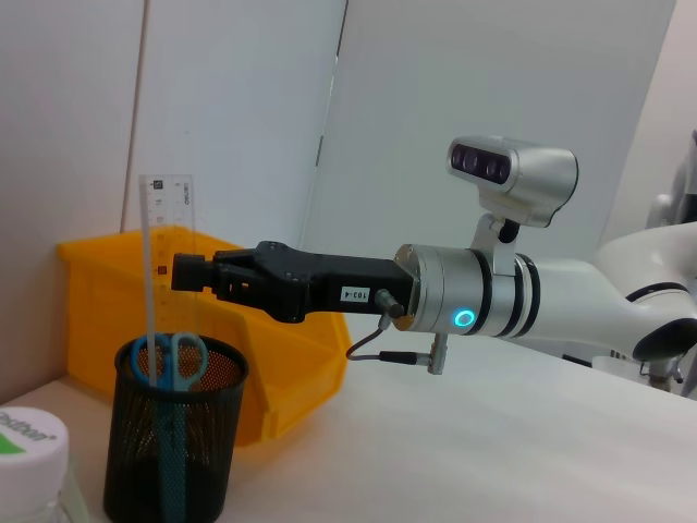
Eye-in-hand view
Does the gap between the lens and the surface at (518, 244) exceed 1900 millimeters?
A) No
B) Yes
A) No
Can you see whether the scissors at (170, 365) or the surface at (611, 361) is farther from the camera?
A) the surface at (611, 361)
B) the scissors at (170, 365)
A) the surface at (611, 361)
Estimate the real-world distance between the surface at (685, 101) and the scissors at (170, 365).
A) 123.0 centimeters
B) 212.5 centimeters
B) 212.5 centimeters
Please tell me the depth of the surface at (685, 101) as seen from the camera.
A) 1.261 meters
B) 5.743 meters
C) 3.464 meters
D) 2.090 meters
D) 2.090 meters
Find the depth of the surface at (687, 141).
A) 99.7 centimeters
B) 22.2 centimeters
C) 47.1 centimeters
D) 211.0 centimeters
D) 211.0 centimeters
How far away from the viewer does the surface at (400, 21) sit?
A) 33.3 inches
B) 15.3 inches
A) 33.3 inches
